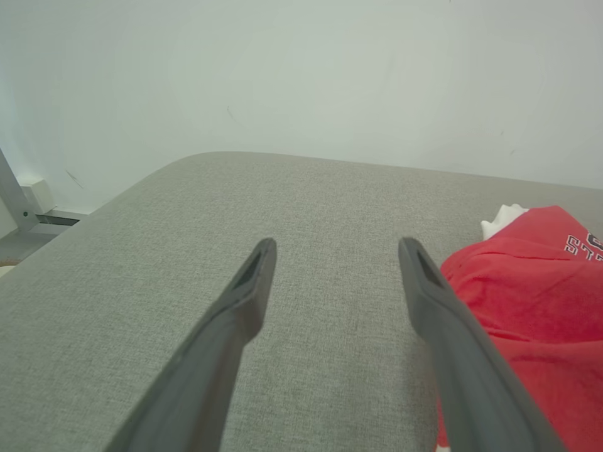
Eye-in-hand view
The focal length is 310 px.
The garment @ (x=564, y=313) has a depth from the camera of 16.6 centimeters.
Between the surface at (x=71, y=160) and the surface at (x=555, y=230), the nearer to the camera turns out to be the surface at (x=555, y=230).
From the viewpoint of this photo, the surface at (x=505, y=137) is 56.8 centimeters away.
